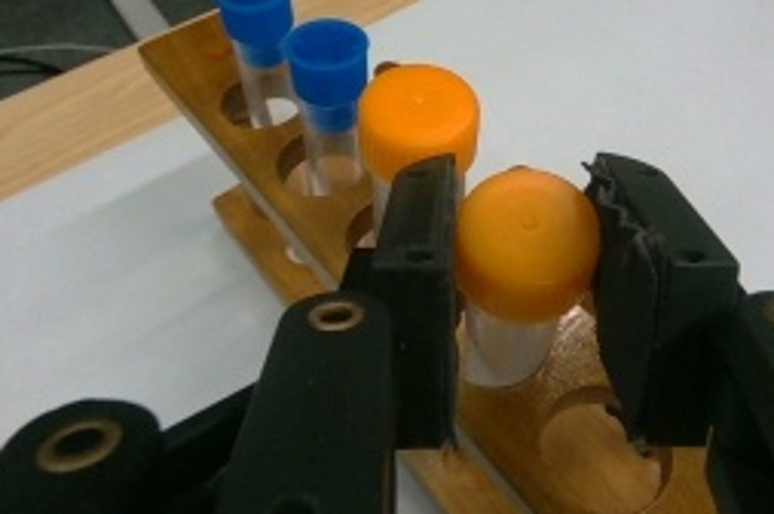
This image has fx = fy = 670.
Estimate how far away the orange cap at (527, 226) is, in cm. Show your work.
Physical span ≈ 2.0 cm
Edge pixels: (527, 169), (527, 322)
Apparent span = 322 - 169 = 153 px
Depth = focal length × physical span / apparent span = 670 × 2.0 / 153 = 8.8 cm
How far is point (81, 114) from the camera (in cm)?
33.2
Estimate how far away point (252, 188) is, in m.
0.16
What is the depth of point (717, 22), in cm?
33.3
